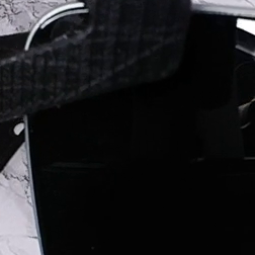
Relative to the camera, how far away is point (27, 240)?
11.71 inches

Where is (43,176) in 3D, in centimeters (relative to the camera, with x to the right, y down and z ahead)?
(-1.7, 1.0, 6.7)

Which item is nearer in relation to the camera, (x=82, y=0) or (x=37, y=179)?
(x=82, y=0)

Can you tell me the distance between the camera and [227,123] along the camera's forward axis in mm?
62

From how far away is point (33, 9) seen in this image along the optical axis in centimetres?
48.0

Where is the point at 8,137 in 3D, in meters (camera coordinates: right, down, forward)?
(-0.126, 0.011, 0.356)

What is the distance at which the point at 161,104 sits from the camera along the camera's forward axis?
0.062 metres

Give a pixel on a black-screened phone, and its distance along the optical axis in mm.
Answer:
(205, 174), 65 mm

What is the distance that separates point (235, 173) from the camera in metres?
0.064

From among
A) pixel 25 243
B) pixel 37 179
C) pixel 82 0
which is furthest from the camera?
pixel 25 243

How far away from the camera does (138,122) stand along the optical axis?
6.3 centimetres

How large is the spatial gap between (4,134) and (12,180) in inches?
2.16

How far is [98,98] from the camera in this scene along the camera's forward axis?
6.3cm

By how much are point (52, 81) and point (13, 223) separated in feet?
0.950

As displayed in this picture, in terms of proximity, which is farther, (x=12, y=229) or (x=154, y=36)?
(x=12, y=229)

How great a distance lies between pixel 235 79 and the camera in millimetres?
59

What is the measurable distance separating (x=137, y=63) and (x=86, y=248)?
0.042 meters
